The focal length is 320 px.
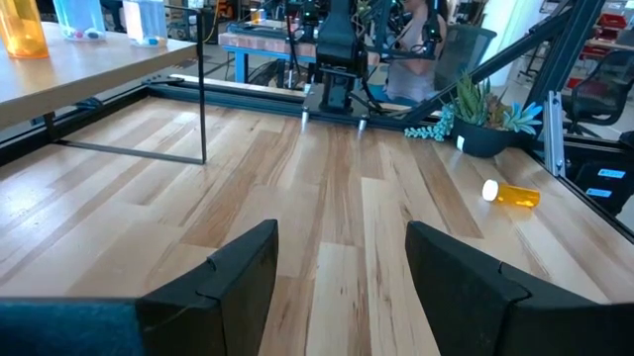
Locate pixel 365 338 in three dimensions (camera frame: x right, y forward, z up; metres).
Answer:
(0.033, 0.227, -0.112)

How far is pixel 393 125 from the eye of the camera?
0.610 metres

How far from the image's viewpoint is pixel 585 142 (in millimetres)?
617

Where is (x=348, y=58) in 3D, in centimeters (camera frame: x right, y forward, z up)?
(5.0, 55.1, 21.0)

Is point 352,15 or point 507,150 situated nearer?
point 352,15

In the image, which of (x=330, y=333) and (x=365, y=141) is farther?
(x=365, y=141)

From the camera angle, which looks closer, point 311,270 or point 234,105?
point 311,270

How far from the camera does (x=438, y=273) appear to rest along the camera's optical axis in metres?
0.085

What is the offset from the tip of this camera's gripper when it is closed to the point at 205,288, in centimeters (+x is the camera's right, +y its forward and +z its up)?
(-3.2, -4.8, -0.2)

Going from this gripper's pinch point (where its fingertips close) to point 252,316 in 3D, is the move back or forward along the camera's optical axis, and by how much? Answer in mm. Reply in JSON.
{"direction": "back", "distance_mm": 34}

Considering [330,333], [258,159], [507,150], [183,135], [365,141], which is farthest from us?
[507,150]

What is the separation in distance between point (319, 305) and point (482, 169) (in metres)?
0.384

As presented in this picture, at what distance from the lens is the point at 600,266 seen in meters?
0.328

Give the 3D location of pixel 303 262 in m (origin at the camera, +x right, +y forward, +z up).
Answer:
(-0.014, 0.285, -0.073)

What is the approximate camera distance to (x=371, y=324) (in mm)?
238

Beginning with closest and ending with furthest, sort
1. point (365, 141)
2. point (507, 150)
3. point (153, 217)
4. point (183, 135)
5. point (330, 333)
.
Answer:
point (330, 333)
point (153, 217)
point (183, 135)
point (365, 141)
point (507, 150)

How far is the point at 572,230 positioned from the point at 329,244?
11.88 inches

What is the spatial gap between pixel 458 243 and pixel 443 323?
2.1cm

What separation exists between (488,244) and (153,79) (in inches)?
25.95

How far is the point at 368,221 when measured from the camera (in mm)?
350

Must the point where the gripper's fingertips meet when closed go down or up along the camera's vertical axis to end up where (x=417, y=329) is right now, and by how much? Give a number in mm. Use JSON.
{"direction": "down", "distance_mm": 93}

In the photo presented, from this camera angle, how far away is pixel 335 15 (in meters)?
0.519

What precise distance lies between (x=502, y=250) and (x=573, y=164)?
16.33 inches

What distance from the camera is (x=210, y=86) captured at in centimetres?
66.6

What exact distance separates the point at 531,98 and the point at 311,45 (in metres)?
1.199

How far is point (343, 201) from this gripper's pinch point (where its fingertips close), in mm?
272

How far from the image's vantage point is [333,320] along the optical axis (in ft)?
0.777
